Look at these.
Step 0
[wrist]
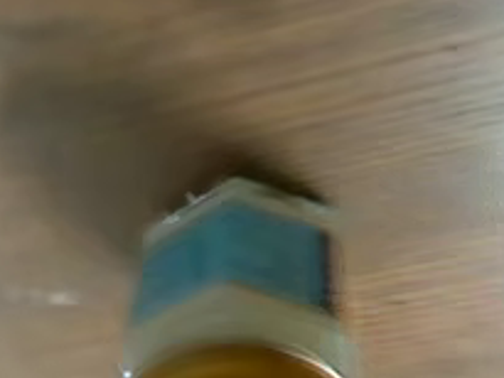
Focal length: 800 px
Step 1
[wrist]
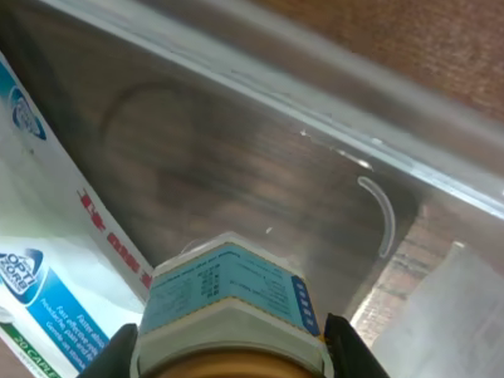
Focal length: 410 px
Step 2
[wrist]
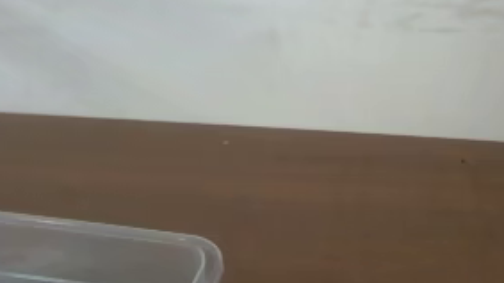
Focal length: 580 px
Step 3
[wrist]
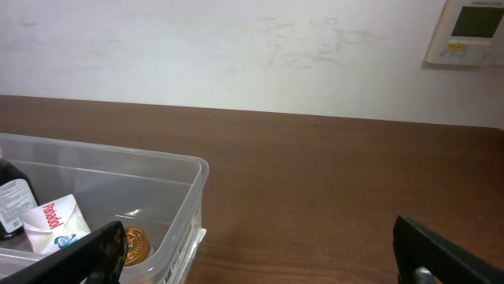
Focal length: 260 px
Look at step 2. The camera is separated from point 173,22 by 0.609 m.
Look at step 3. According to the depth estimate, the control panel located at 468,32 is 0.501 m from the camera.
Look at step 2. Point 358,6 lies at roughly 0.570 m from the camera.
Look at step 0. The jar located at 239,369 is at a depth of 0.120 m.
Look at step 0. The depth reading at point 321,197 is 0.159 m.
